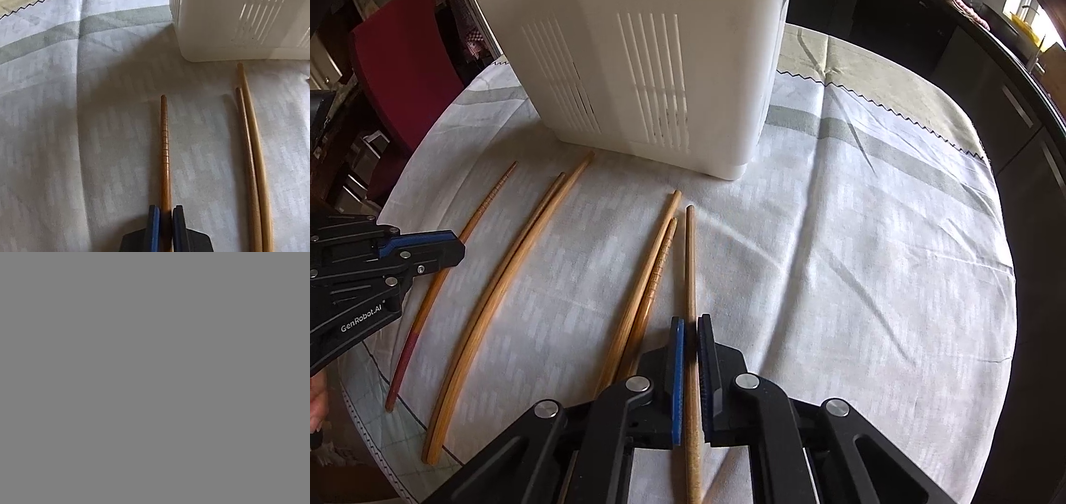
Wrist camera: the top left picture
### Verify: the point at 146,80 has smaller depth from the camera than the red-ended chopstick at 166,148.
No.

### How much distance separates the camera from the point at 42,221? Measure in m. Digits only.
0.122

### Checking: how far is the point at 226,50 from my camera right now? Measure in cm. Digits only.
15.1

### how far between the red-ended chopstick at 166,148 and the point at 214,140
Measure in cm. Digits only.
2.9

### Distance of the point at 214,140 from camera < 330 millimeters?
Yes.

